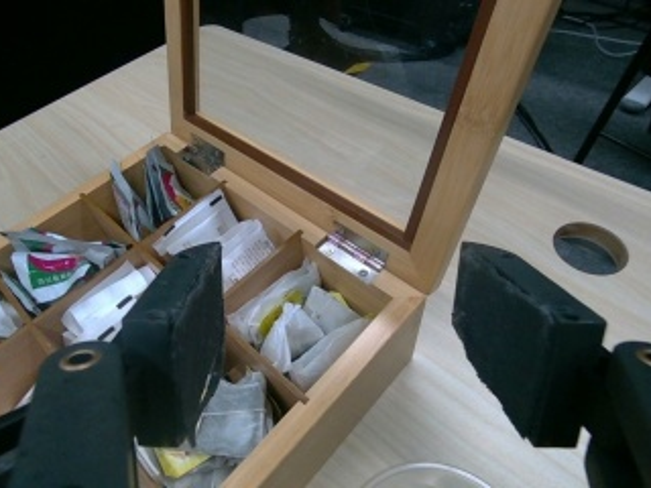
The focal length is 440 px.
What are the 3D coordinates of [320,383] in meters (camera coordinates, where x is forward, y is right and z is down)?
(0.202, -0.002, 0.064)

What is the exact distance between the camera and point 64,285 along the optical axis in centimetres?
25.7

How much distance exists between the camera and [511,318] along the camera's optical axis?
77 millimetres

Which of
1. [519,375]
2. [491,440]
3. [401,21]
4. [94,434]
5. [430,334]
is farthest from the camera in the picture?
[430,334]

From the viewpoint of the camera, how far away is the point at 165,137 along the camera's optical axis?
0.324 metres

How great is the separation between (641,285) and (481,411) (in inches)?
6.00

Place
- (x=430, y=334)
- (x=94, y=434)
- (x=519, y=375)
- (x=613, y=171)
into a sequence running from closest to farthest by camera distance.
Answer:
(x=94, y=434)
(x=519, y=375)
(x=430, y=334)
(x=613, y=171)

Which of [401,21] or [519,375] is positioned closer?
[519,375]

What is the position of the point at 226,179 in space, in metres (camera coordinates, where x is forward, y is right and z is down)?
(0.290, -0.066, -0.043)

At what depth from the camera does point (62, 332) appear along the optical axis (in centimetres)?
24.2

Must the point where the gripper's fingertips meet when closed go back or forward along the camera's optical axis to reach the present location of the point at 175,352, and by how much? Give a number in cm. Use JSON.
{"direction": "back", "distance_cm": 4.4}

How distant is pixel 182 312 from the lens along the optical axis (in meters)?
0.071

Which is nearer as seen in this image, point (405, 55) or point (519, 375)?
point (519, 375)

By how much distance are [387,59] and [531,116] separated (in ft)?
4.724

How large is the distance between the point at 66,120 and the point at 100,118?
0.041 meters

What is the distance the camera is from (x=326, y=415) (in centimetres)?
19.8

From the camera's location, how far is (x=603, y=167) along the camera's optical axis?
1.286 meters

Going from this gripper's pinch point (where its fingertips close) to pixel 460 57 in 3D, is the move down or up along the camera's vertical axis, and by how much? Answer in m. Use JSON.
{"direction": "up", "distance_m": 0.080}

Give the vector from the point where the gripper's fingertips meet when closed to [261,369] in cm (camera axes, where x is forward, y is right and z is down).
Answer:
(10.1, -3.4, 5.4)

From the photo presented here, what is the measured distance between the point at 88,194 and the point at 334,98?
0.181 m

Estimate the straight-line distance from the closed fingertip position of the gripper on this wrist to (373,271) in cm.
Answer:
13.1

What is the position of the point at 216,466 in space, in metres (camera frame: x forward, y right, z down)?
(0.209, -0.052, 0.107)

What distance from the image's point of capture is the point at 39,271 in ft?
0.854

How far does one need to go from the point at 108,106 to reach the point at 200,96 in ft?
0.833

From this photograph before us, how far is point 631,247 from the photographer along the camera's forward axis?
0.335 meters

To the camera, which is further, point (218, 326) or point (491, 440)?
point (491, 440)

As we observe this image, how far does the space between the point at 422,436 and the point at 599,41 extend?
1952mm
